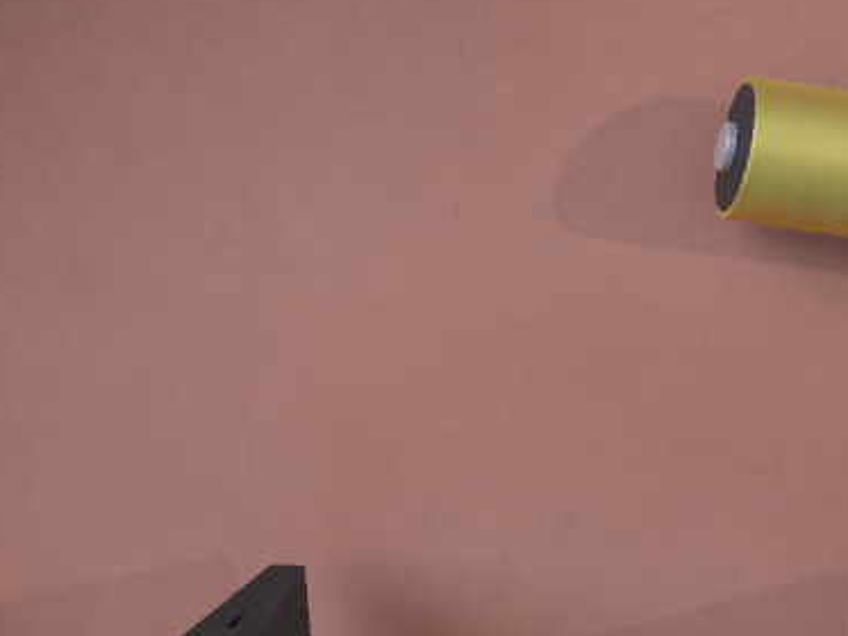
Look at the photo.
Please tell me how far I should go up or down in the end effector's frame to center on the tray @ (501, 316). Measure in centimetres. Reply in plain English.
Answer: Approximately 3.5 centimetres up.
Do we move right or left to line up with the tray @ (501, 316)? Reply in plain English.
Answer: Left!
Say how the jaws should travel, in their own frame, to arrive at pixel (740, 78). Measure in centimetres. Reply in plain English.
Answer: 1.2 centimetres right, 6.2 centimetres up and 1.2 centimetres forward in the hand's frame.
